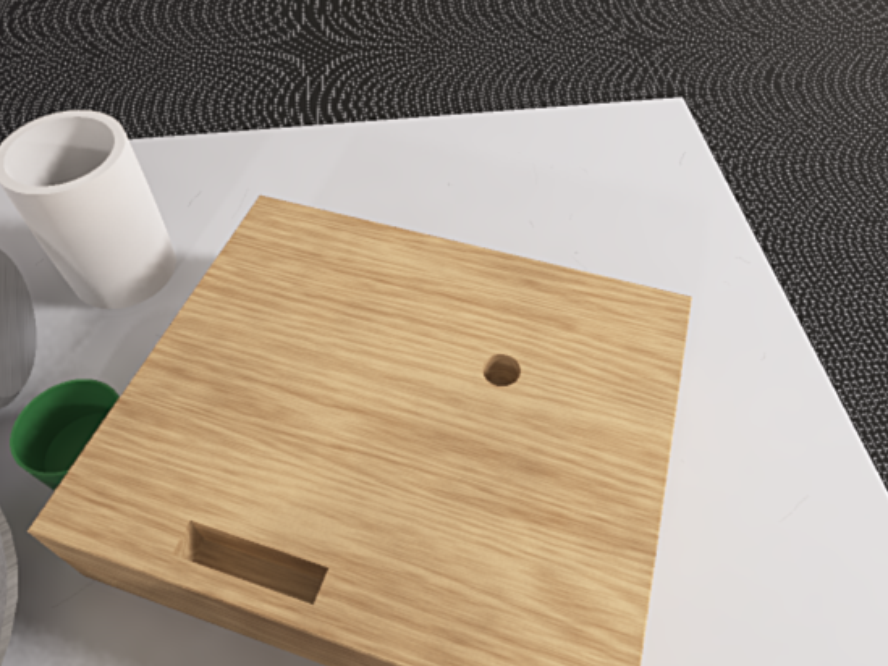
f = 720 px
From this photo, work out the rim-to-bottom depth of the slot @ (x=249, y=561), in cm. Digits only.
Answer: 1.6
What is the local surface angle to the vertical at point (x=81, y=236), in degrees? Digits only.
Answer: 1
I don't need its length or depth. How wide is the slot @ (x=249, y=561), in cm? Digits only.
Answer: 1.1
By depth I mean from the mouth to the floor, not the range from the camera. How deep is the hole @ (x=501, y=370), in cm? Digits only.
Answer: 1.7
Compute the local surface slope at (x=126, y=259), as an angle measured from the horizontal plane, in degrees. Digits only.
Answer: 89
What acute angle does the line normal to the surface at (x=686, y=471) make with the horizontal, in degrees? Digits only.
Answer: 90
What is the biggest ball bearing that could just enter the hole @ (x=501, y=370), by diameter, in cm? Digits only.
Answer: 1.3
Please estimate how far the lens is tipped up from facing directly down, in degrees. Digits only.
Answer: 35
